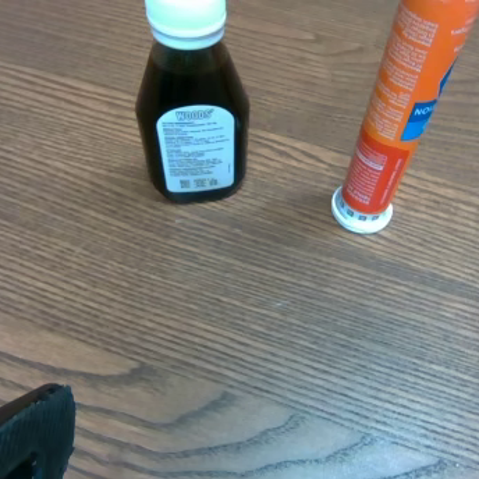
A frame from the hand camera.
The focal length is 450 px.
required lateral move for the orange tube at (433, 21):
right
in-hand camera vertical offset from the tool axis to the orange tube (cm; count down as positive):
-7.5
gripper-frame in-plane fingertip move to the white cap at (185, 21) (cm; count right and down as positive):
(-3.8, -7.6)
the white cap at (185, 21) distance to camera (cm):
16.7
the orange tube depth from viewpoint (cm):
15.2
